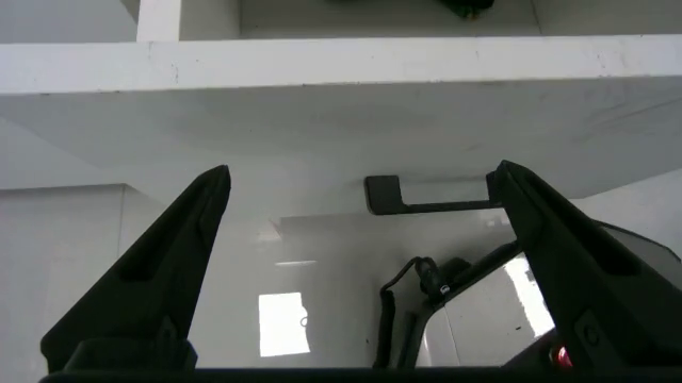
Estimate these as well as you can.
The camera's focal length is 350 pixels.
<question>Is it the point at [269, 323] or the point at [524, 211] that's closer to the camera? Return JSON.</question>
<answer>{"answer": "point at [524, 211]"}</answer>
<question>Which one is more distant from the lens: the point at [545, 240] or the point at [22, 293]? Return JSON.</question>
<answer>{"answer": "point at [22, 293]"}</answer>
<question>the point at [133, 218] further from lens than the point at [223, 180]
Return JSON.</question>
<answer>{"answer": true}</answer>
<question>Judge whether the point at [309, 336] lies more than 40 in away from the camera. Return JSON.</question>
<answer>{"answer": false}</answer>
